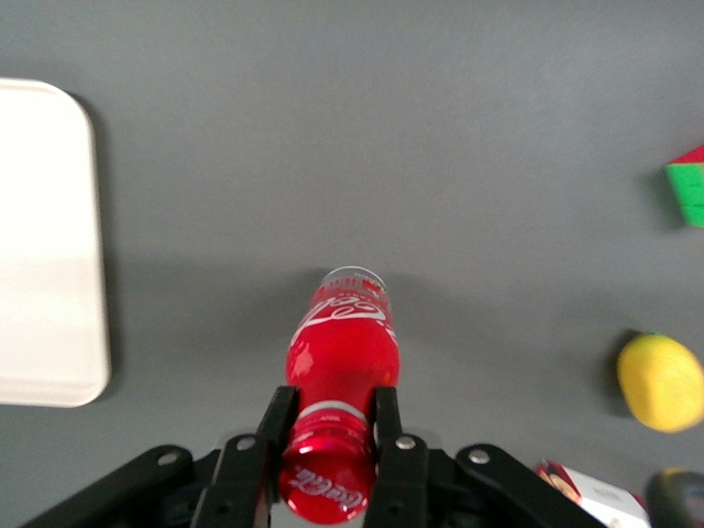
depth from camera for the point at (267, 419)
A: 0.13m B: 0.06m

A: 0.13m

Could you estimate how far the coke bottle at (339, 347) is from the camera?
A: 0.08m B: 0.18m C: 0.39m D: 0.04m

B: 0.18m

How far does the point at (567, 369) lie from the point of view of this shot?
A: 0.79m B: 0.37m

B: 0.37m

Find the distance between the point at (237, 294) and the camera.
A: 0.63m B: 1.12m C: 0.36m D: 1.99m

C: 0.36m

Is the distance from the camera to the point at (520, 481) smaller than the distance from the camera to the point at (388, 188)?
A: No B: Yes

B: Yes

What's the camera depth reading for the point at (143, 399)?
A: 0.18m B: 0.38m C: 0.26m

B: 0.38m

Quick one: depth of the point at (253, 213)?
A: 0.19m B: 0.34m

B: 0.34m

